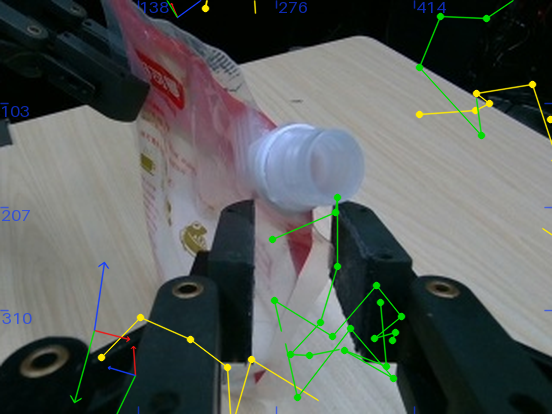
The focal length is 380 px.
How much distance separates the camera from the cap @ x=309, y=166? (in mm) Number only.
92
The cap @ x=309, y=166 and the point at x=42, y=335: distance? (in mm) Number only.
242
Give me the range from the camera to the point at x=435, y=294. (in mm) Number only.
68
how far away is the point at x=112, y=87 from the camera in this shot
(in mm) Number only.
151
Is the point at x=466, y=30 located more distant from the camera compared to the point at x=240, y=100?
Yep
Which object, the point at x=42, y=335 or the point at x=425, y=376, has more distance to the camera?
point at x=42, y=335
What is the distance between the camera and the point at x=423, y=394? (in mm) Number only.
66
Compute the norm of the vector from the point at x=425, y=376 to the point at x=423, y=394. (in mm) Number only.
3
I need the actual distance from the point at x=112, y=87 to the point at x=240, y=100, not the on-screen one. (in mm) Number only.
68
